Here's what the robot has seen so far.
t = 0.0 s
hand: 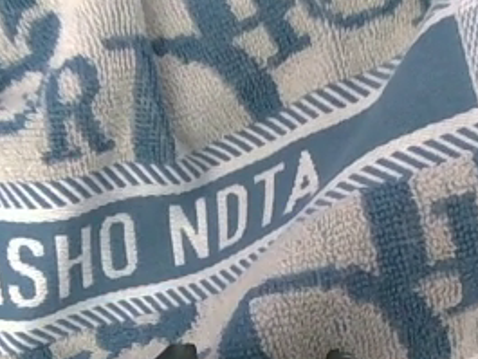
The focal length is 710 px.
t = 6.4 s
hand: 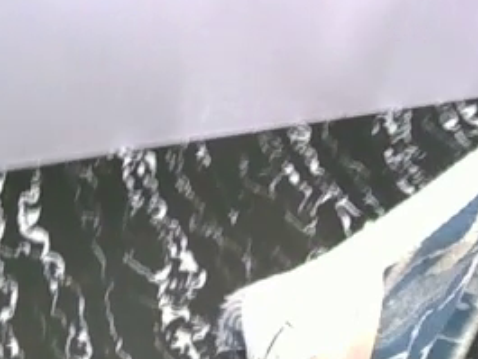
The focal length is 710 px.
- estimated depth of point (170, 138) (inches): 34.8
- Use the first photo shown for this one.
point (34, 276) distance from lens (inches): 6.7
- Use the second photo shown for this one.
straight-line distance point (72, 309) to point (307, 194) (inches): 12.2
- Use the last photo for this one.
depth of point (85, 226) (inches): 30.8
